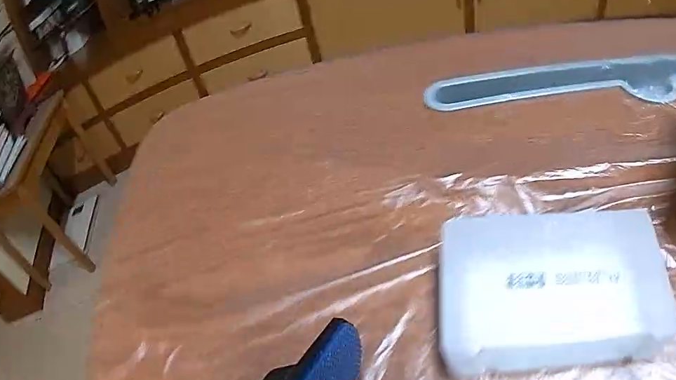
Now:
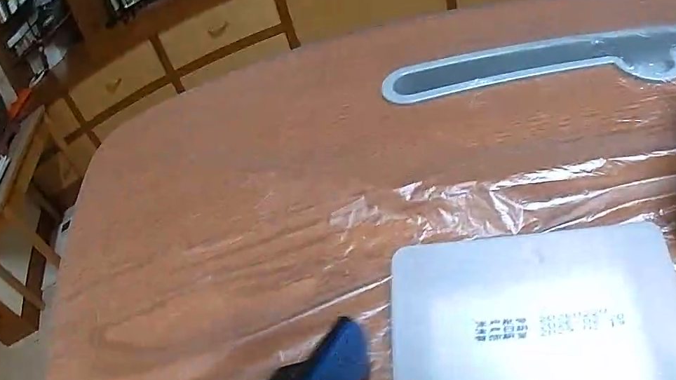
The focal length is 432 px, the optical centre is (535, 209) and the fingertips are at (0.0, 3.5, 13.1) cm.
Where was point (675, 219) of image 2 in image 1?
[665, 214]
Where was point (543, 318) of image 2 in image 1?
[558, 274]
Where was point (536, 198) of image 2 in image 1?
[553, 191]
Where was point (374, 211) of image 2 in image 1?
[421, 195]
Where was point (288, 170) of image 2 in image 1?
[342, 160]
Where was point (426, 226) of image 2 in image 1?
[463, 209]
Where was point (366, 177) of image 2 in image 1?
[412, 168]
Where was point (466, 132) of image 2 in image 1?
[497, 137]
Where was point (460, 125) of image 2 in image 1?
[492, 130]
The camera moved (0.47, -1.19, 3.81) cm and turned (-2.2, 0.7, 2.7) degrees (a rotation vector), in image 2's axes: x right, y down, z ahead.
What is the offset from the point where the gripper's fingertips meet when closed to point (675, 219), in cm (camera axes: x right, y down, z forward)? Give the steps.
In image 1: (665, 214)
Lens distortion: small
Without the rotation = (665, 214) rotated by (2.2, -0.7, -2.7) degrees = (659, 191)
Shift in y = 191 − 219 = -28 px
Pixels from centre = 191 − 209 = -18 px
Depth = (focal length × move down − pixels from centre × move ahead) / shift = (432 × (-1.19) − (-18) × 3.81) / (-28) = (-514.08 − (-68.58)) / (-28) = -445.5 / (-28) = 15.9 cm
Right of the camera ≈ 5.4 cm
Down from the camera ≈ 0.4 cm
Offset = (right, down, depth) − fingertips = (5.4, 0.4, 15.9) − (0.0, 3.5, 13.1) = (5.4, -3.1, 2.8) cm
If I closed now, would that point be between the fingertips? no
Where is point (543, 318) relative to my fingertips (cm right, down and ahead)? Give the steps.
In image 1: (558, 274)
Lens distortion: small
Without the rotation = (558, 274) rotated by (2.2, -0.7, -2.7) degrees = (555, 256)
Shift in y = 256 − 318 = -62 px
Pixels from centre = 256 − 209 = 47 px
Depth = (focal length × move down − pixels from centre × move ahead) / shift = (432 × (-1.19) − 47 × 3.81) / (-62) = (-514.08 − 179.07) / (-62) = -693.15 / (-62) = 11.2 cm
Right of the camera = (x − centre x) × depth / focal length = (543 − 535) × 11.2 / 432 = 0.2 cm
Down from the camera = (y − centre y) × depth / focal length = (318 − 209) × 11.2 / 432 = 2.8 cm
Offset = (right, down, depth) − fingertips = (0.2, 2.8, 11.2) − (0.0, 3.5, 13.1) = (0.2, -0.7, -1.9) cm
If I closed now, would that point be between the fingertips? maybe
